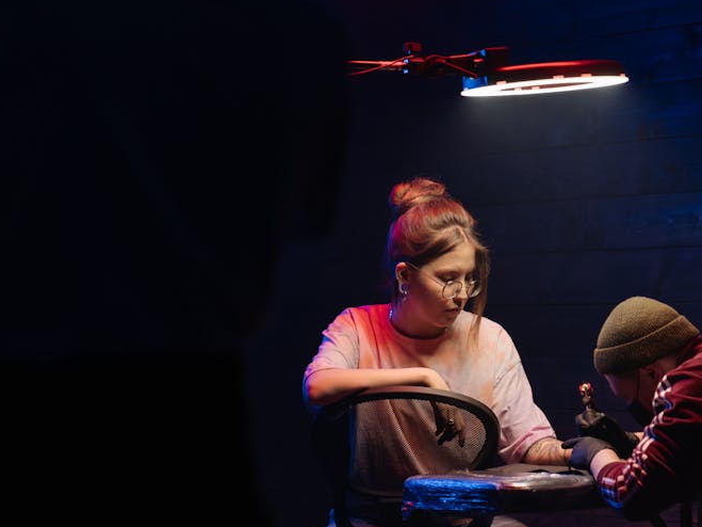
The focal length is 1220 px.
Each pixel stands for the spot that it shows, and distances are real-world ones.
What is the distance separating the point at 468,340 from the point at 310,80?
2.68m

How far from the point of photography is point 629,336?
273cm

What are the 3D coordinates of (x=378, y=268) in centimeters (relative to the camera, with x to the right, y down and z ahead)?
(11, 2, 462)

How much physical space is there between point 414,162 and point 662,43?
103 cm

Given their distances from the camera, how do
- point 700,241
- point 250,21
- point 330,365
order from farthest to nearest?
point 700,241 > point 330,365 > point 250,21

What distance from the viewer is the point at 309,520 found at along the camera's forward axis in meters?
4.75

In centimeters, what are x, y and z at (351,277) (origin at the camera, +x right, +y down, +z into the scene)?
(0, 6, 468)

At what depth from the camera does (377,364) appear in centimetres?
344

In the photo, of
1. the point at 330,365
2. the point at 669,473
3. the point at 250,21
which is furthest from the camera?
the point at 330,365

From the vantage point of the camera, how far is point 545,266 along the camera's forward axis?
4.23 metres

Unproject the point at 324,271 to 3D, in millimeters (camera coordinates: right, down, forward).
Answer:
(-102, 32, 4738)

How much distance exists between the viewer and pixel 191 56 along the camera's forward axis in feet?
2.58

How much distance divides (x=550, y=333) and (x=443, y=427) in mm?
1407

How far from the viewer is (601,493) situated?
251 centimetres

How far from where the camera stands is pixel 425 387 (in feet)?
9.41

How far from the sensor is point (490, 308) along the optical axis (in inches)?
171

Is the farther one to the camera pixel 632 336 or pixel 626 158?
pixel 626 158

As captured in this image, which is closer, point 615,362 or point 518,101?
point 615,362

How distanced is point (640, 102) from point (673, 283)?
2.03ft

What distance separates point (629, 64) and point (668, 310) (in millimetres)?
1557

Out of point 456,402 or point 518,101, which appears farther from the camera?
point 518,101

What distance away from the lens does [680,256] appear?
394cm

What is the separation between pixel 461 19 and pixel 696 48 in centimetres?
91
